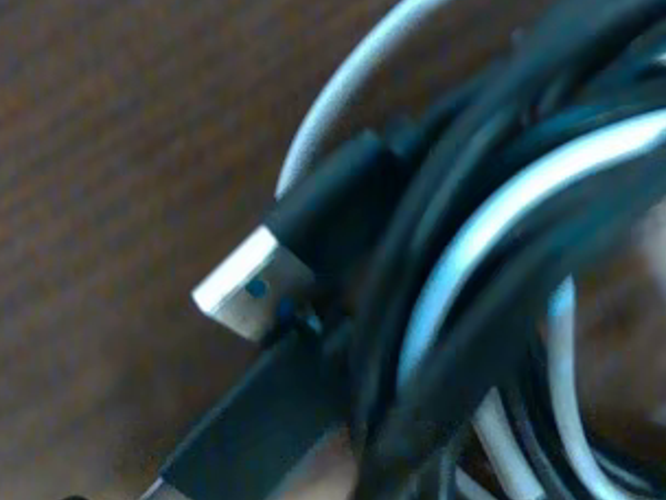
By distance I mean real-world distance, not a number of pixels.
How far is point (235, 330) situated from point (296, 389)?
1.1 cm

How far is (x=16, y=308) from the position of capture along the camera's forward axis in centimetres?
10.4

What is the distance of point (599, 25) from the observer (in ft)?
0.233

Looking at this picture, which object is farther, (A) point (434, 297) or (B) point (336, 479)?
(B) point (336, 479)

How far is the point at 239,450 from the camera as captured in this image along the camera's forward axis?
0.097 m

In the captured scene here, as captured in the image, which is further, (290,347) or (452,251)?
(290,347)

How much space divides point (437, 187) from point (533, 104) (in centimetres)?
1.3

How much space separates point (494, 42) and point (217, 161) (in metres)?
0.040

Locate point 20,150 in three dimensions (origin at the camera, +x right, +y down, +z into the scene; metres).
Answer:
(-0.039, -0.012, 0.099)

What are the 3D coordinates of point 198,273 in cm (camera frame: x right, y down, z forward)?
(-1.8, 0.3, 10.2)

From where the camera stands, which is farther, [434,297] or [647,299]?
[647,299]

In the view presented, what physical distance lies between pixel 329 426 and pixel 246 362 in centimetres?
1.6

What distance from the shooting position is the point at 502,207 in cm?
7.1

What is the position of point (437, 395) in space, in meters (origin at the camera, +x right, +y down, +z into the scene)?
(0.011, 0.015, 0.070)

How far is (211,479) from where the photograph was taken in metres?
0.097

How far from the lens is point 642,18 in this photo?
71 millimetres

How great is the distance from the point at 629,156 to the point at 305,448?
5.7 cm

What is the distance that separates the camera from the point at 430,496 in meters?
0.087

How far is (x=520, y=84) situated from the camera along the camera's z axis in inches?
2.84

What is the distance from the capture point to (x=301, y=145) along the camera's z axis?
0.314 ft

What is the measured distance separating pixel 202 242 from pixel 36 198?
0.021m
